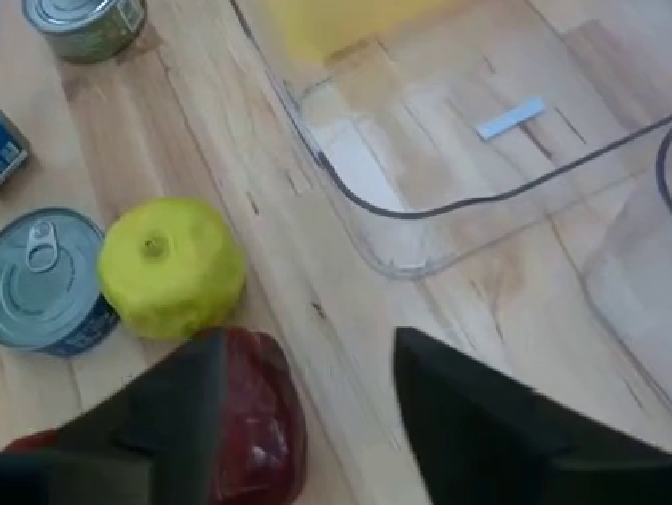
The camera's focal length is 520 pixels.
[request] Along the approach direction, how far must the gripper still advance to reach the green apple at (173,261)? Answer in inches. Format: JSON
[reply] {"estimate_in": 5.4}
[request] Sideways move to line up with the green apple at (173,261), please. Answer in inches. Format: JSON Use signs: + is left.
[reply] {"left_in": 2.1}
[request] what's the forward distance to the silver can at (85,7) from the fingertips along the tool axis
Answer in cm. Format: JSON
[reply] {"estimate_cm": 31.0}
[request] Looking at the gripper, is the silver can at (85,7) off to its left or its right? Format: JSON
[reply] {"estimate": "left"}
